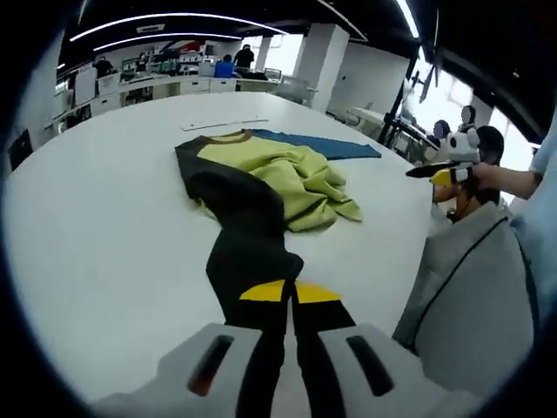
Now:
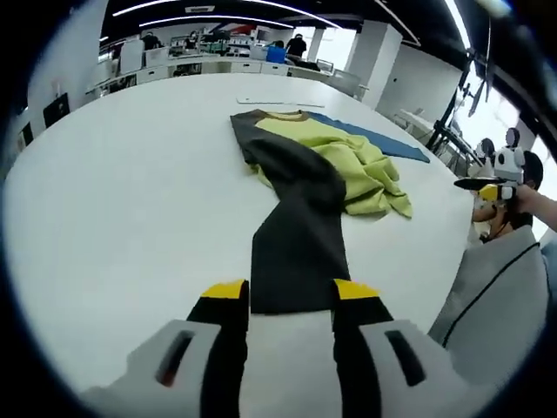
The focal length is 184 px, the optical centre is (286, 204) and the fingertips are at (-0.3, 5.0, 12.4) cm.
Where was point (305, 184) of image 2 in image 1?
[245, 210]
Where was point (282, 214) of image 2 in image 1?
[227, 243]
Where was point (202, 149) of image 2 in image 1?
[149, 187]
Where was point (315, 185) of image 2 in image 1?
[255, 209]
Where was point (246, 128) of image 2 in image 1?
[189, 160]
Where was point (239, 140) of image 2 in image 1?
[183, 174]
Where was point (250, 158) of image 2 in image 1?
[192, 192]
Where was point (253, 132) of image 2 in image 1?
[195, 164]
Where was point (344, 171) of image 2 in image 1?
[282, 190]
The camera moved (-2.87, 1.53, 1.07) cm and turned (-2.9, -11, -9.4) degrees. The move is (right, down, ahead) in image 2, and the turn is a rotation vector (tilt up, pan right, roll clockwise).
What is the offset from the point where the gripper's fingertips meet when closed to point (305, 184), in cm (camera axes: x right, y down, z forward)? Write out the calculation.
Same point in image 1: (245, 210)
Lens distortion: small
With the camera's turn undone = (245, 210) rotated by (2.9, 11, 9.4) degrees = (281, 197)
Disparity in x = 281 - 305 = -24 px
Pixels from centre = 281 - 286 = -5 px
Depth = (focal length · move right - pixels from centre · move ahead) / disparity = (184 · (-2.87) - (-5) · 1.07) / (-24) = (-528.08 - (-5.35)) / (-24) = -522.73 / (-24) = 21.8 cm
Right of the camera = (x - centre x) · depth / focal length = (305 - 286) · 21.8 / 184 = 2.3 cm
Down from the camera = (y - centre y) · depth / focal length = (184 - 204) · 21.8 / 184 = -2.4 cm
From the fingertips = (right, down, depth) - fingertips = (2.3, -2.4, 21.8) - (-0.3, 5.0, 12.4) = (2.6, -7.4, 9.4) cm
Between the fingers? no
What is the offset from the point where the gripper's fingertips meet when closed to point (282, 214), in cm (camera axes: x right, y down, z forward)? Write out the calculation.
Same point in image 1: (227, 243)
Lens distortion: too large to triangulate
Depth by eye ≈ 19.1 cm
Right of the camera = (x - centre x) · depth / focal length = (282 - 286) · 19.1 / 184 = -0.4 cm
Down from the camera = (y - centre y) · depth / focal length = (214 - 204) · 19.1 / 184 = 1.0 cm
From the fingertips = (right, down, depth) - fingertips = (-0.4, 1.0, 19.1) - (-0.3, 5.0, 12.4) = (-0.1, -4.0, 6.7) cm
Between the fingers? no
